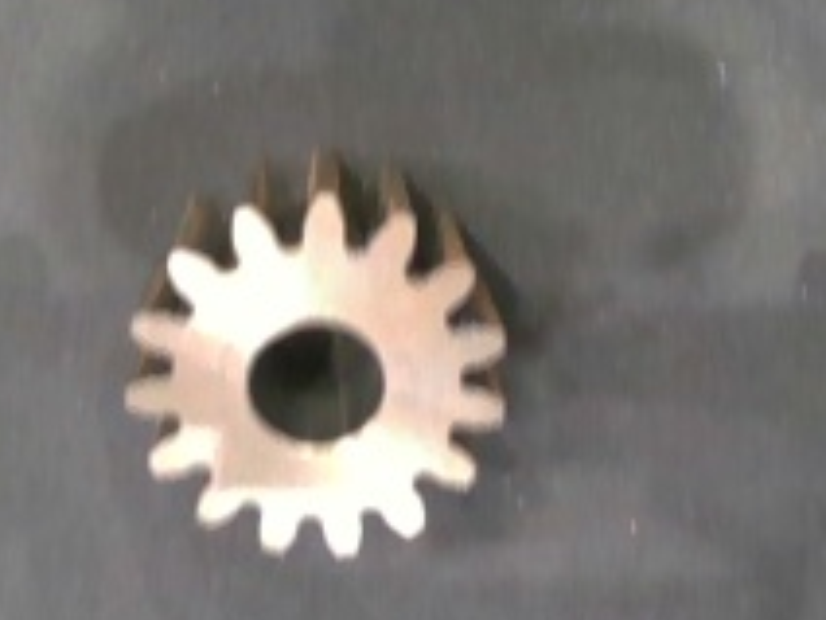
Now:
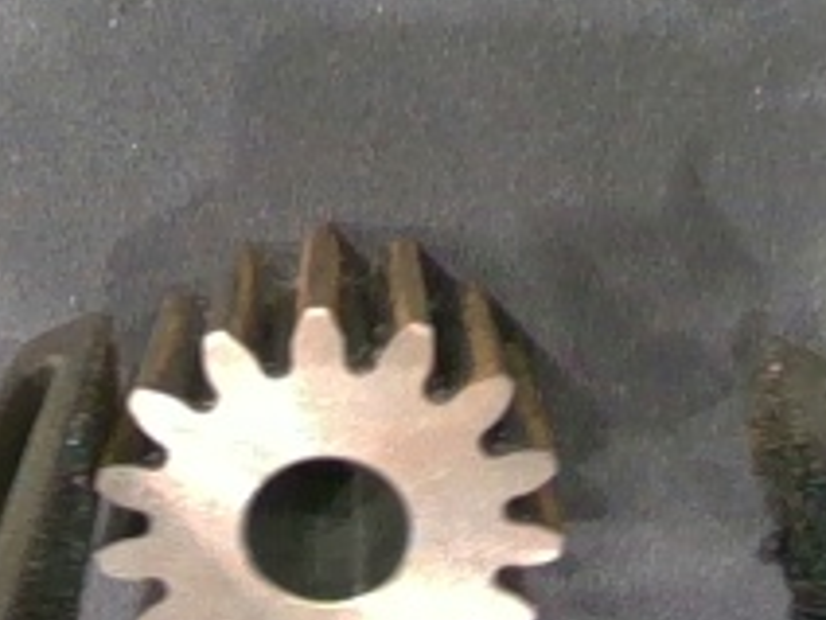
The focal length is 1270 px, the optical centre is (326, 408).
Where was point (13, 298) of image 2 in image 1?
[102, 214]
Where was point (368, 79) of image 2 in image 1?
[409, 45]
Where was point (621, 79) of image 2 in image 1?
[612, 55]
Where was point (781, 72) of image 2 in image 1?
[740, 55]
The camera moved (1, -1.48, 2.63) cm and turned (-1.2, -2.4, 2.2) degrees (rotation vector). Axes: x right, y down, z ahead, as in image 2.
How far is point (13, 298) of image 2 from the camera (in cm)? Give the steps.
In image 1: (102, 214)
Lens distortion: small
With the camera's turn undone = (102, 214) rotated by (1.2, 2.4, -2.2) degrees = (148, 196)
Shift in x = 148 − 13 = 135 px
Pixels from centre = 148 − 326 = -178 px
Depth = (focal length × move right − pixels from centre × move ahead) ÷ shift = (1270 × 1 − (-178) × 2.63) ÷ 135 = (1270 − (-468.14)) ÷ 135 = 1738.14 ÷ 135 = 12.9 cm
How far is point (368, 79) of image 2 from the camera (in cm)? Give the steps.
In image 1: (409, 45)
Lens distortion: small
With the camera's turn undone = (409, 45) rotated by (1.2, 2.4, -2.2) degrees = (449, 11)
Shift in x = 449 − 368 = 81 px
Pixels from centre = 449 − 326 = 123 px
Depth = (focal length × move right − pixels from centre × move ahead) ÷ shift = (1270 × 1 − 123 × 2.63) ÷ 81 = (1270 − 323.49) ÷ 81 = 946.51 ÷ 81 = 11.7 cm
